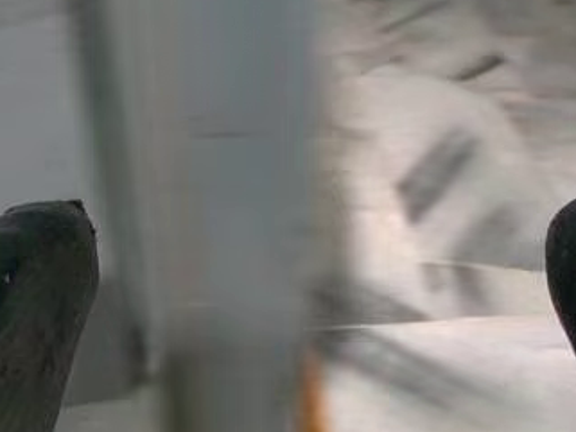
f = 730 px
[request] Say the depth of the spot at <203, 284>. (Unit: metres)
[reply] Around 0.175 m.
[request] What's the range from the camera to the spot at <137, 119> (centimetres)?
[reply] Around 14.4 cm.
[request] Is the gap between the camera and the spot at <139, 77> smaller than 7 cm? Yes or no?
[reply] No.
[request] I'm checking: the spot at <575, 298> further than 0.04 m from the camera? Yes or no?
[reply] Yes.
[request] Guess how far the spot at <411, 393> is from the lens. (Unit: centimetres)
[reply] Around 103.8 cm.
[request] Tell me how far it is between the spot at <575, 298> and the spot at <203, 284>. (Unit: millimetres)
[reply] Around 100 mm.
